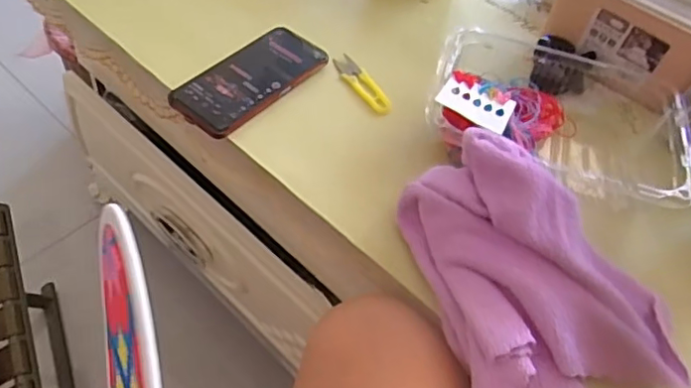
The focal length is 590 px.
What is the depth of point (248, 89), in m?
0.596
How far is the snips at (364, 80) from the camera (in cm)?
61.7
